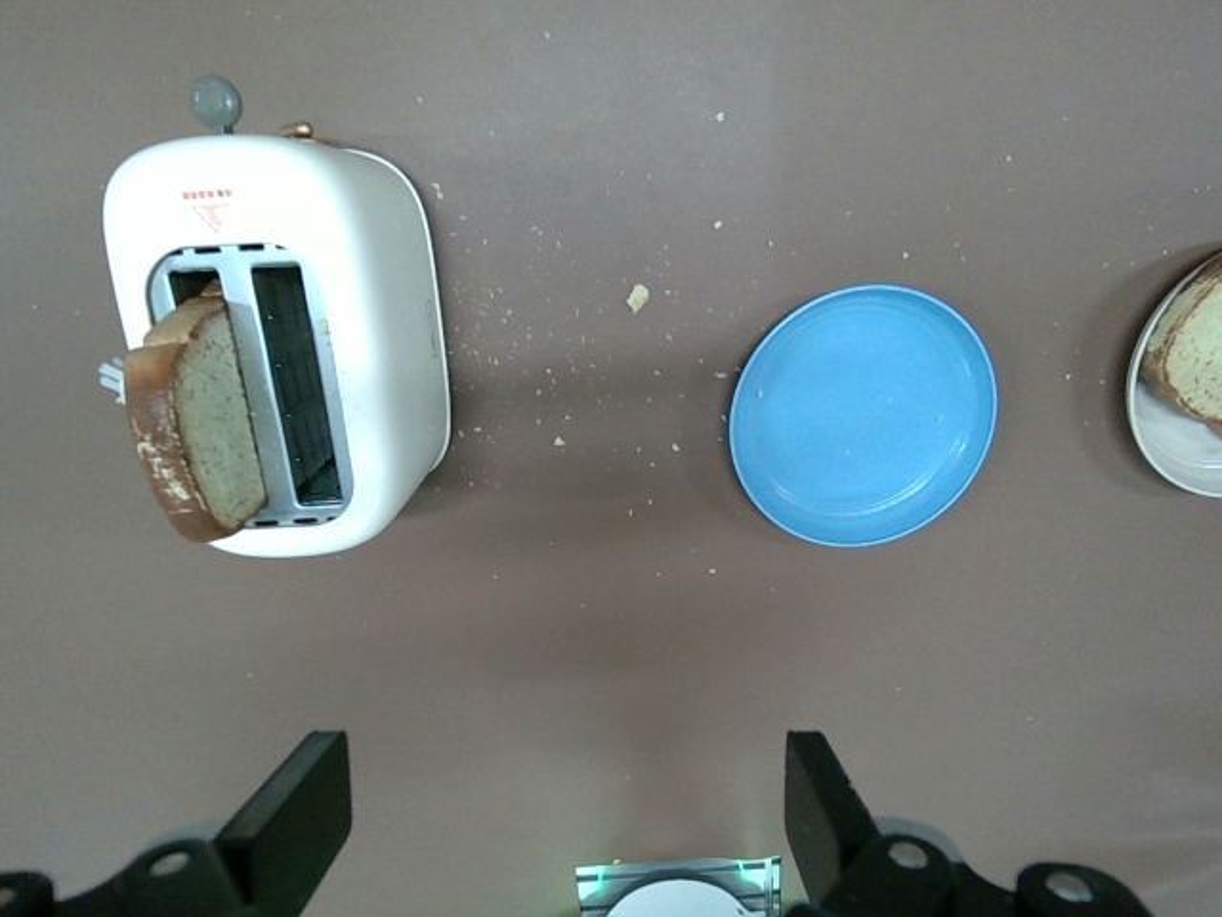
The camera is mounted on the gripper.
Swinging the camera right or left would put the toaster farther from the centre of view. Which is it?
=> right
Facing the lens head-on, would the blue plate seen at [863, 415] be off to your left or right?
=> left
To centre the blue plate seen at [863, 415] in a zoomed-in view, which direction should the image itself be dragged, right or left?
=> left
